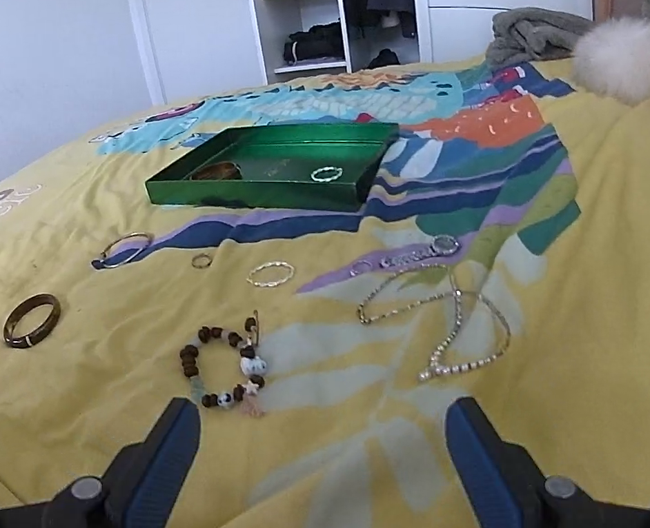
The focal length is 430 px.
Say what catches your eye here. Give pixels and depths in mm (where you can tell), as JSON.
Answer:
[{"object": "green tray", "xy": [259, 192], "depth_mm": 475}, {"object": "dark brown bangle", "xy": [32, 329]}, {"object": "small pearl ring", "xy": [327, 174]}, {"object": "thin gold bangle", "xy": [125, 247]}, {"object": "beaded bracelet", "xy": [226, 368]}]

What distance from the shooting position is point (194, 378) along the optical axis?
0.272 m

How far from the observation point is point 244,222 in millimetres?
453

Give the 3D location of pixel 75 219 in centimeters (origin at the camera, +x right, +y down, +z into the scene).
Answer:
(-38.1, -7.3, 56.6)

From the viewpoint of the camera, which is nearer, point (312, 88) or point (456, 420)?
point (456, 420)

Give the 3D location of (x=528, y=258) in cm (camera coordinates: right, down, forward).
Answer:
(14.6, -0.6, 28.0)

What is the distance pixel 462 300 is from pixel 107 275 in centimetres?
35.6

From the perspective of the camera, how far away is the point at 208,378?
0.272 meters

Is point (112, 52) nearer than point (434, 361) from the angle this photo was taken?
No

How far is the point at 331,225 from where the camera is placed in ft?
1.378

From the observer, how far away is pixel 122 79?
7.700 feet

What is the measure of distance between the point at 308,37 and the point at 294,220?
1689 mm

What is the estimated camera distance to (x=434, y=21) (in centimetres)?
145.6

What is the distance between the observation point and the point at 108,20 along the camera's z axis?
6.954 feet

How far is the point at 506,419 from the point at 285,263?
0.239 metres

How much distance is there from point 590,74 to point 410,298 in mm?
417

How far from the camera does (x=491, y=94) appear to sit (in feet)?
2.374
